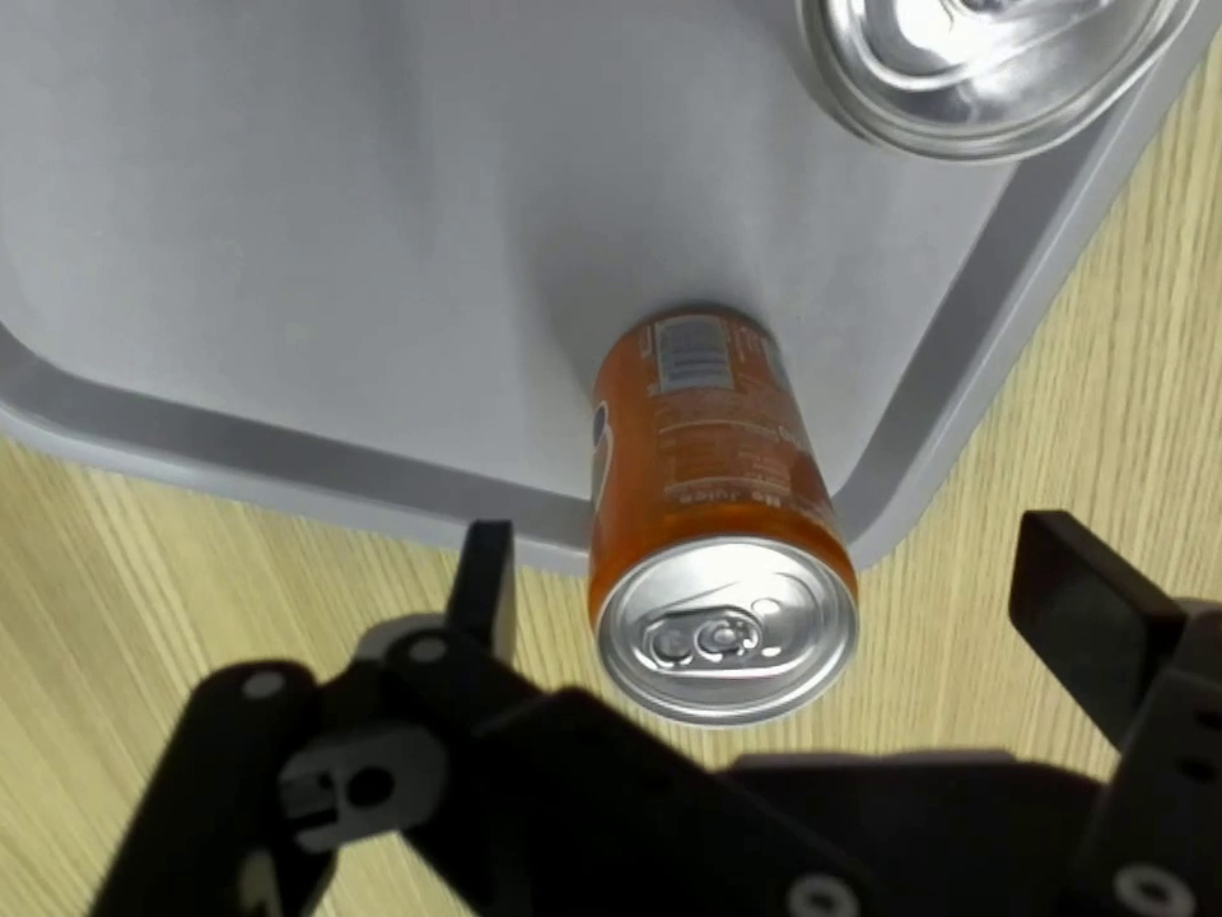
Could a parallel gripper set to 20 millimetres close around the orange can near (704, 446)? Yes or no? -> No
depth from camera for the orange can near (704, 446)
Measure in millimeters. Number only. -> 205
